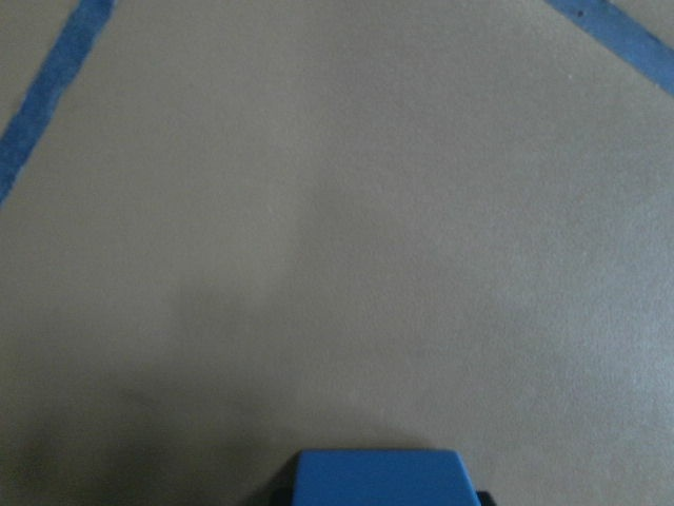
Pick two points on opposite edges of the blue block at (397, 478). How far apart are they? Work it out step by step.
True size ≈ 4.9 cm
Edge pixels: (296, 478), (469, 478)
Apparent size = 469 - 296 = 173 px
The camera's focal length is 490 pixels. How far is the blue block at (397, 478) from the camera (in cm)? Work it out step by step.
Depth = focal length * true size / apparent size = 490 * 4.9 / 173 = 13.9 cm
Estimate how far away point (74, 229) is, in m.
0.147
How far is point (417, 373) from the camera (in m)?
0.153
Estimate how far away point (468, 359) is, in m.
0.152
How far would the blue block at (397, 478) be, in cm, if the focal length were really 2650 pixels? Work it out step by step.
Depth = focal length * true size / apparent size = 2650 * 4.9 / 173 = 75.1 cm
